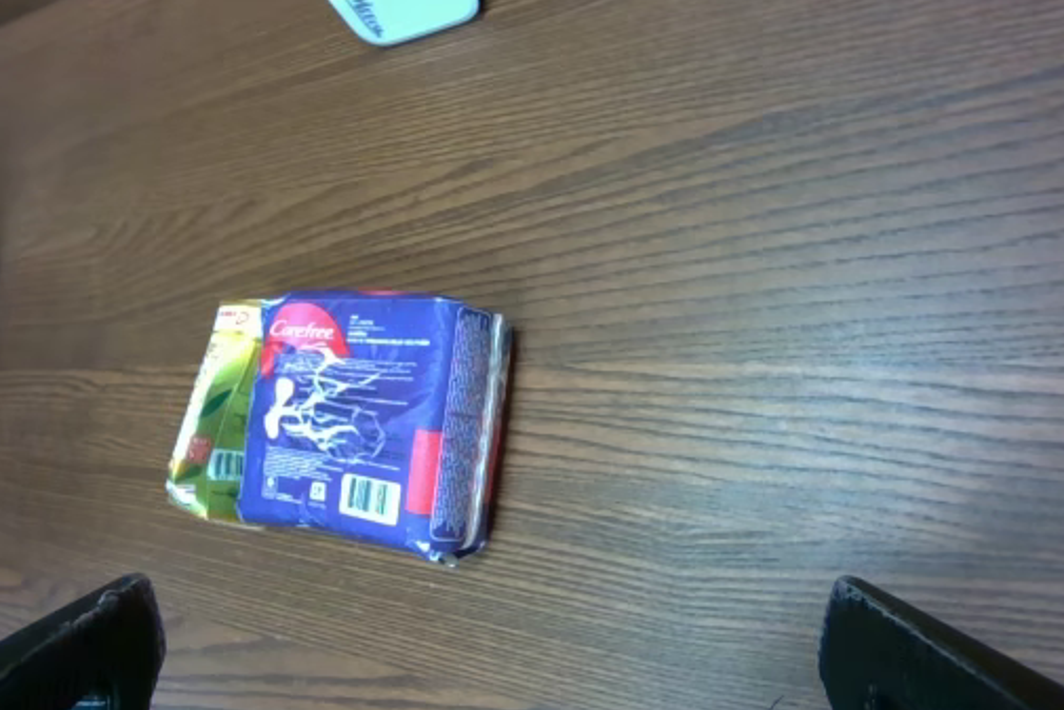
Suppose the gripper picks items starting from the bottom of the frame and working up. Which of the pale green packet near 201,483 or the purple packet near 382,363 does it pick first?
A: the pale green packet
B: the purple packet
A: the pale green packet
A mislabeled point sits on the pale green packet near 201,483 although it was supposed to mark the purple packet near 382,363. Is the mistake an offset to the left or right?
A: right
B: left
B: left
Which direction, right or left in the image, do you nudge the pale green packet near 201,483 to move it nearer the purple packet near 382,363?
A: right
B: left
A: right
